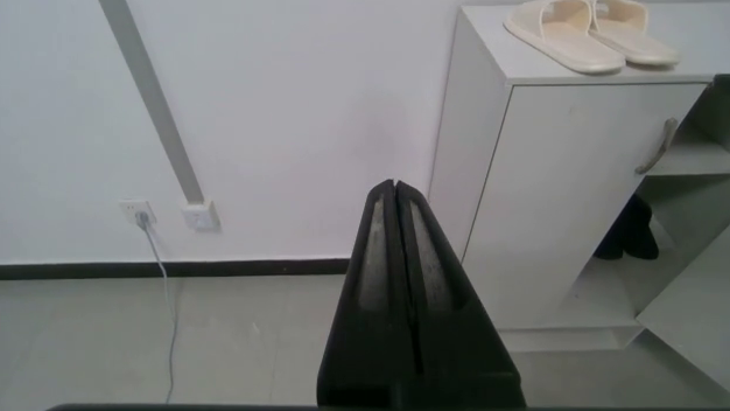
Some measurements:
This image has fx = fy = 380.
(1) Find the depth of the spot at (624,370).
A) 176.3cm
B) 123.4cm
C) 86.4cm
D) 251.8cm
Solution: C
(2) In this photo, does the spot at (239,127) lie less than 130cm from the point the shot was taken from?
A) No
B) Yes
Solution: B
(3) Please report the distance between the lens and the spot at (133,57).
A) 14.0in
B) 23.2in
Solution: B
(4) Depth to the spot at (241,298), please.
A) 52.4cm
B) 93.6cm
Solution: B
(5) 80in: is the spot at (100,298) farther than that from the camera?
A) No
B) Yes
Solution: A
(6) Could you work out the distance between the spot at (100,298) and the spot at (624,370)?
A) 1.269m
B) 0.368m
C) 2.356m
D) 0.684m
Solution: A
